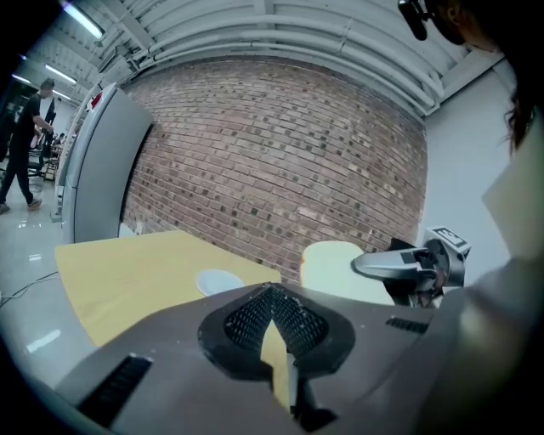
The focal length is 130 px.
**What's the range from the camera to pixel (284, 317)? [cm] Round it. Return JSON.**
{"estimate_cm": 9}

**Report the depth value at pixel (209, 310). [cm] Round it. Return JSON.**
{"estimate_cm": 6}

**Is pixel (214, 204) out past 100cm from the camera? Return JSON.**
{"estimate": false}

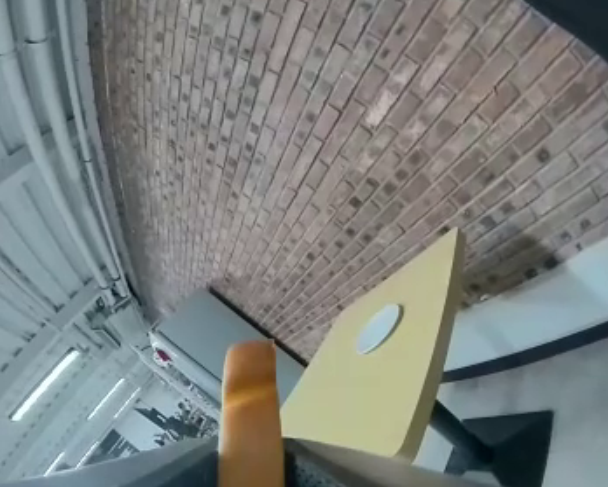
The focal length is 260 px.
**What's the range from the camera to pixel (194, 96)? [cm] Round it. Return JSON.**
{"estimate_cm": 107}

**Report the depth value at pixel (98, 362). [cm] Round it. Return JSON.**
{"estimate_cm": 377}

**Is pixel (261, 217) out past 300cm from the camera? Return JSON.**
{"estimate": false}

